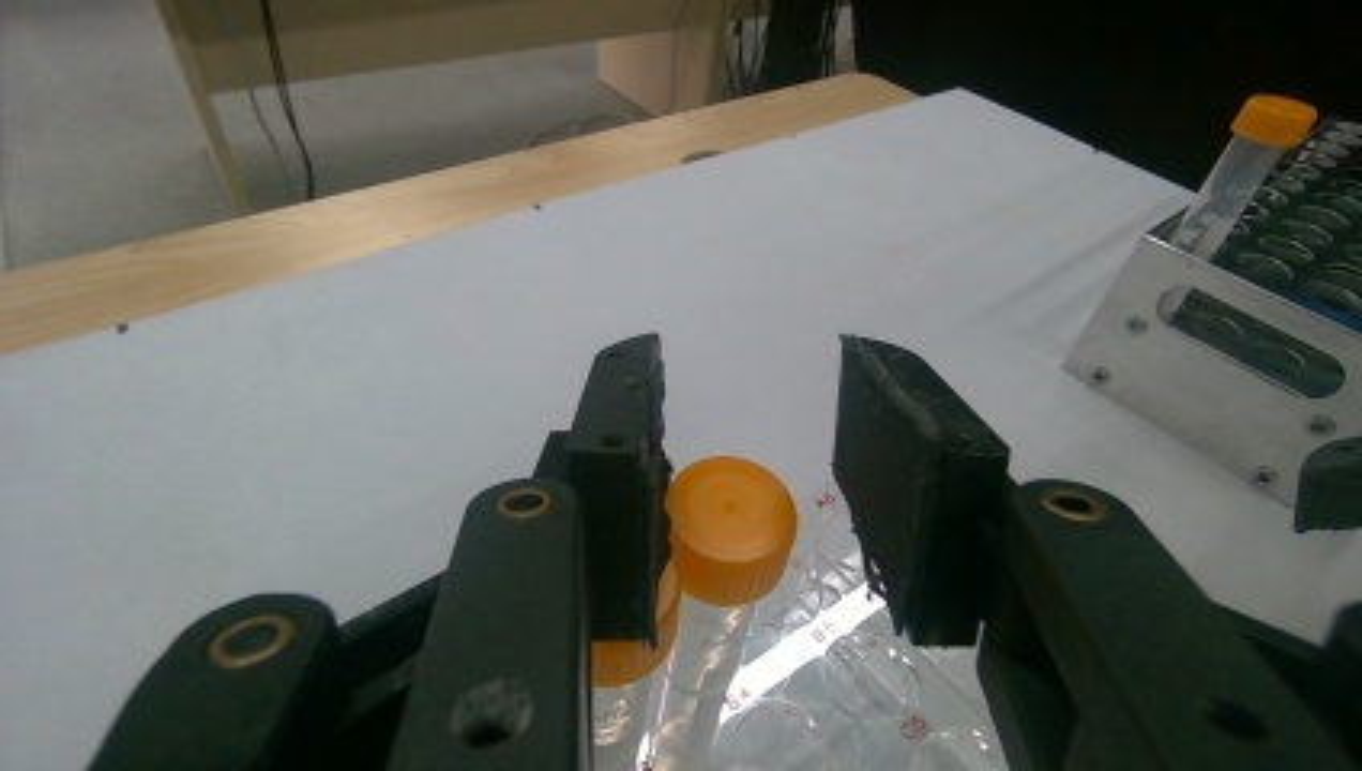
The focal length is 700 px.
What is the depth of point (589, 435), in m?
0.080
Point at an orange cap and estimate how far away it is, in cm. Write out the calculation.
Location: (730, 505)
Opposite edges: (730, 457), (730, 605)
Apparent span = 605 - 457 = 148 px
Actual span ≈ 2.2 cm
Distance = focal length · actual span / apparent span = 700 · 2.2 / 148 = 10.4 cm
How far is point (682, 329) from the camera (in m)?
0.327
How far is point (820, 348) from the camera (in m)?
0.325
